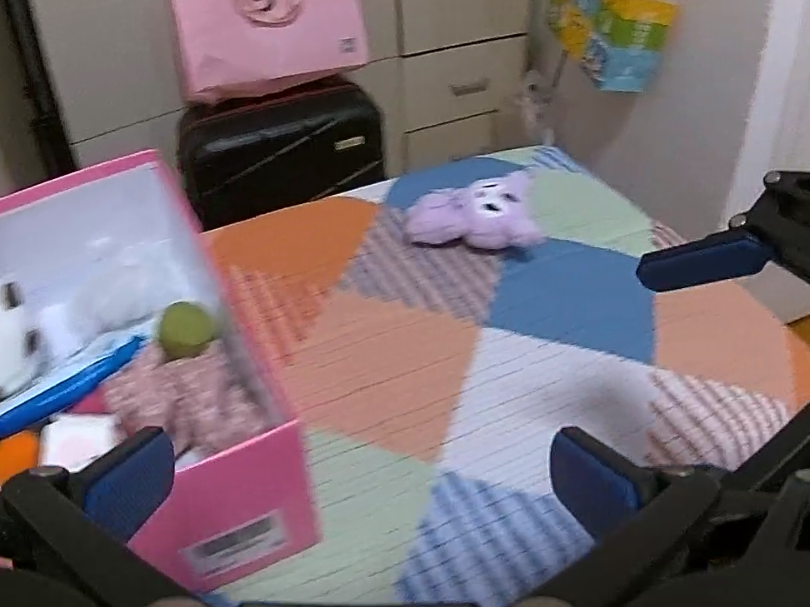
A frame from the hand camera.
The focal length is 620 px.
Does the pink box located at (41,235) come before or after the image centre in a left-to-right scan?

before

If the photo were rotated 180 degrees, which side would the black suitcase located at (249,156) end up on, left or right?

right

